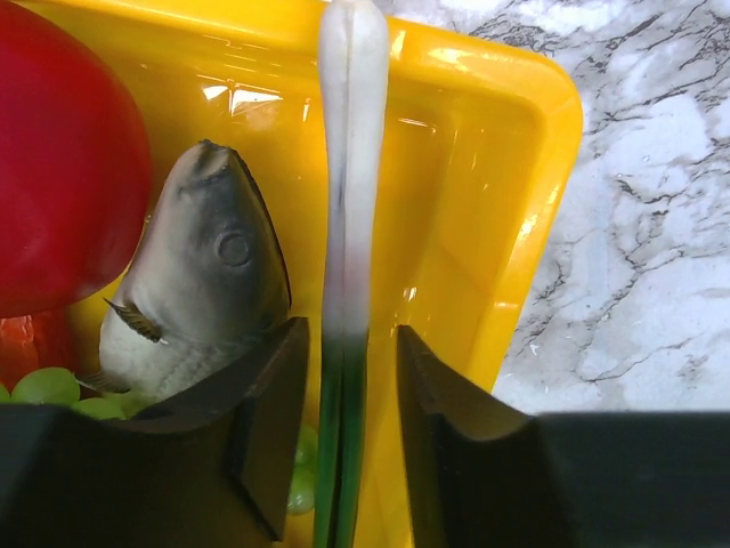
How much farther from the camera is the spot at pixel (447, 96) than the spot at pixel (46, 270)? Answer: approx. 20 mm
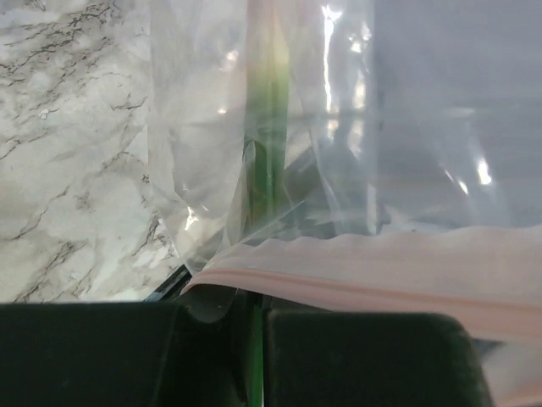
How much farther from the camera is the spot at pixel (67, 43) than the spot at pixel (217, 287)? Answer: approx. 139 mm
